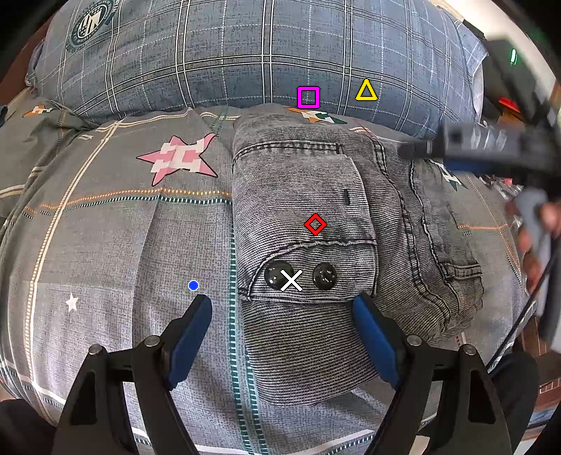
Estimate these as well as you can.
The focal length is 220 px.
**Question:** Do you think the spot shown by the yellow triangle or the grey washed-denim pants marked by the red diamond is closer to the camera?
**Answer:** The grey washed-denim pants marked by the red diamond.

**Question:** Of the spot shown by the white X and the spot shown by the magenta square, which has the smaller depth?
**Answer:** The spot shown by the white X.

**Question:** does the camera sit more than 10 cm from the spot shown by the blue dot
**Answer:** Yes.

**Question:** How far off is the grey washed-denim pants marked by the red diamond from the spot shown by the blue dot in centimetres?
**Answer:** 9.3 cm.

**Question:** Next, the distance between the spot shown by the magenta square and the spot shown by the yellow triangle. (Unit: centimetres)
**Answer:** 12.8 cm.

